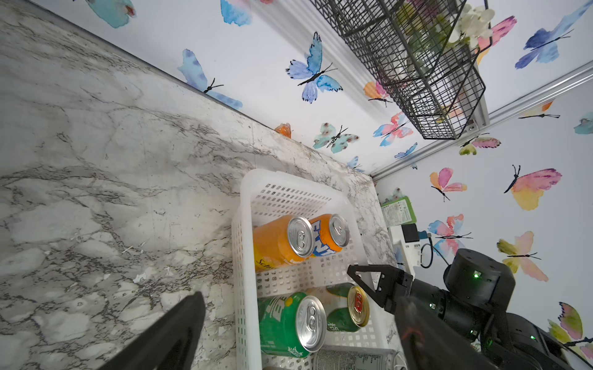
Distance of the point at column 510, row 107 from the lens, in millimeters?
Approx. 638 mm

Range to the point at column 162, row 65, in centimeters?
Approx. 36.5 cm

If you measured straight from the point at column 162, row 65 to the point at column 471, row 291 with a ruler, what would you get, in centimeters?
Approx. 58.8 cm

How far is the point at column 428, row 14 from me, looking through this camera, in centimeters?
Approx. 35.6 cm

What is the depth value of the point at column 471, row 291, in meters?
Approx. 0.284 m

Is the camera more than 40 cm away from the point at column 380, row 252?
Yes

